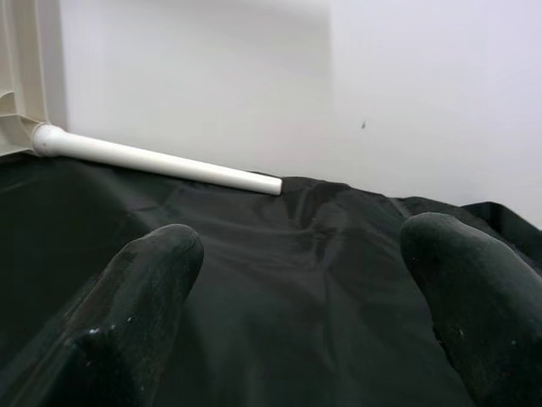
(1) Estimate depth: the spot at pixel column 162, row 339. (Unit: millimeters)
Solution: 74 millimetres
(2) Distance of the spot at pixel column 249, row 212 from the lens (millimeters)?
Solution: 426 millimetres
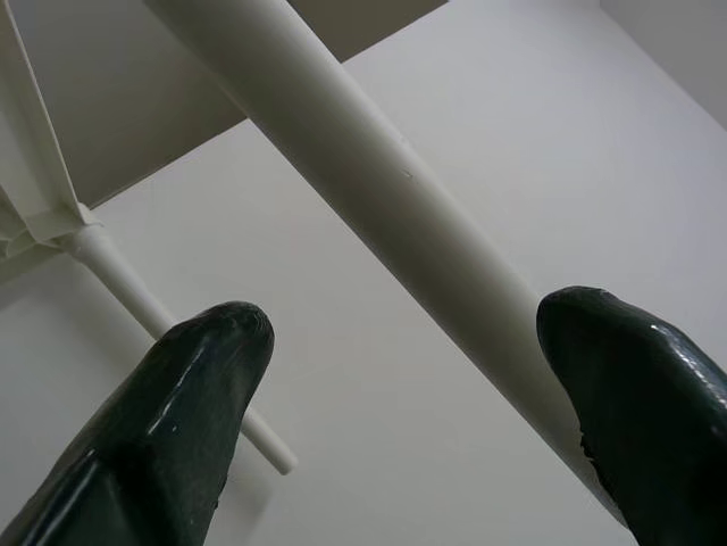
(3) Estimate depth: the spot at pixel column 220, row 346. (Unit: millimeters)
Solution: 74 millimetres
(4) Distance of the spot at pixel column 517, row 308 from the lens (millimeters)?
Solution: 100 millimetres
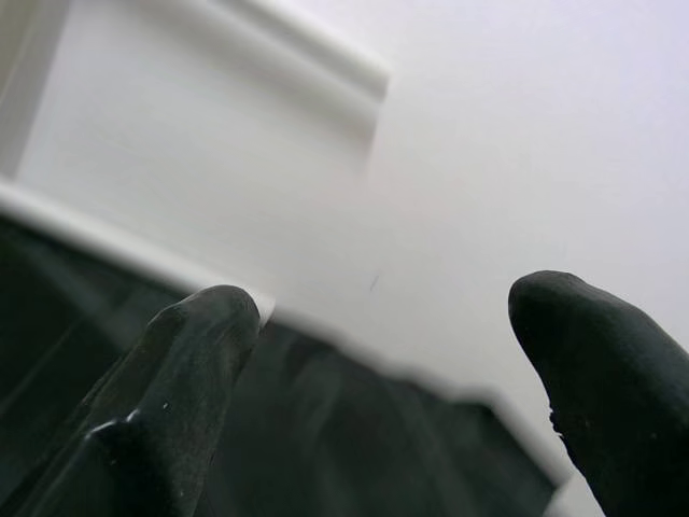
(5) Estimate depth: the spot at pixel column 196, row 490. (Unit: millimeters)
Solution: 72 millimetres
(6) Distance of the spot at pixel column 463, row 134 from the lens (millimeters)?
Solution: 525 millimetres
